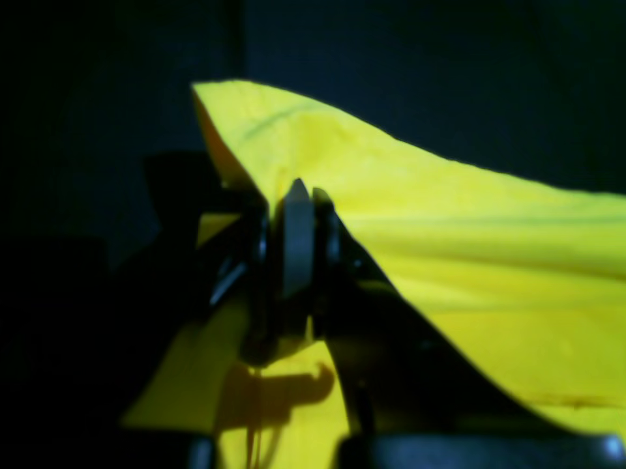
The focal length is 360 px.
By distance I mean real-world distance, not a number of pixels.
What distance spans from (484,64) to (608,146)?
0.108 meters

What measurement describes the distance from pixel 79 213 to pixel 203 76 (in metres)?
0.107

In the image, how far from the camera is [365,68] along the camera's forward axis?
0.237m

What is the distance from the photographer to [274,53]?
0.734ft

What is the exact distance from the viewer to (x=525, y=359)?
19.4cm

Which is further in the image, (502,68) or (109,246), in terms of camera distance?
(502,68)

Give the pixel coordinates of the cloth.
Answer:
(517,260)

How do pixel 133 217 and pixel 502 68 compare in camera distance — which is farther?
pixel 502 68

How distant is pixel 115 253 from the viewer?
167mm

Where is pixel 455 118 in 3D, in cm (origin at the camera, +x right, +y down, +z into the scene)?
(9.3, -7.6, 24.1)

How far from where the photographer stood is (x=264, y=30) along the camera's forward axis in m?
0.229

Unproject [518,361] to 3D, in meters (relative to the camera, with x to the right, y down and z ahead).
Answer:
(0.108, 0.067, 0.193)

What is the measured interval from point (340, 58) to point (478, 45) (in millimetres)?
116

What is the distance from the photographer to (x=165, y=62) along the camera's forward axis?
0.208m

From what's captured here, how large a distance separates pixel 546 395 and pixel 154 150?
246 mm

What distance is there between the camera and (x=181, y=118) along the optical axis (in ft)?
0.654

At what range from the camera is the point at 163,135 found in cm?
19.4
